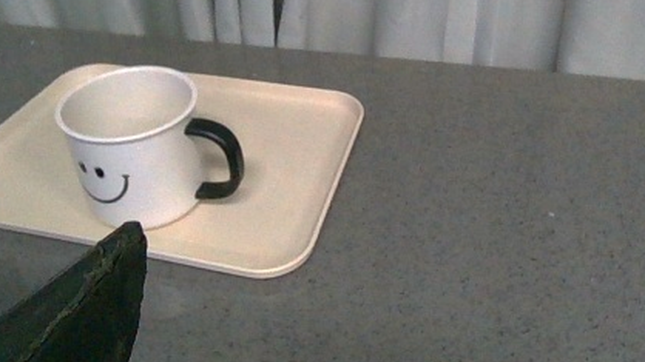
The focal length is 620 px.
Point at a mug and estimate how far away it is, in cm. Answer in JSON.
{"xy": [122, 164], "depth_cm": 40.2}
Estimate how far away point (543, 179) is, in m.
0.493
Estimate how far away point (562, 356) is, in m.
0.356
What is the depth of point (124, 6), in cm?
71.2
